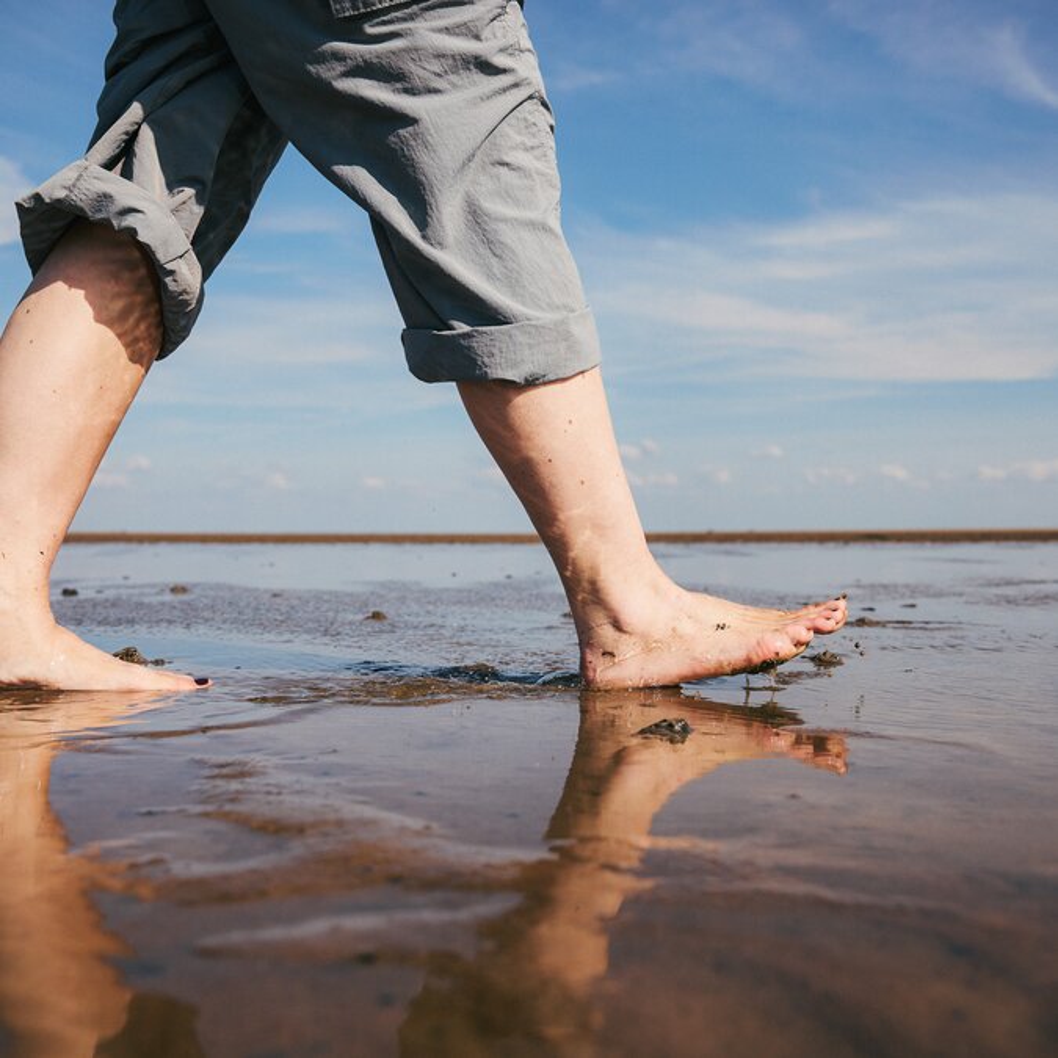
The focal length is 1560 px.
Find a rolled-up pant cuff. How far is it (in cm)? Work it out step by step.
Pixel: (505, 351)
Edge pixels: (406, 358), (597, 345)
Size in the image = sqrt((597 - 406)**2 + (358 - 345)**2) = 191 px
True size ~ 17.5 cm
Depth = focal length * true size / size in the image = 1560 * 17.5 / 191 = 142.9 cm
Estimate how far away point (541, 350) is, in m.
1.43
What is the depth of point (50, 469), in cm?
148.0
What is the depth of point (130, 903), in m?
0.92
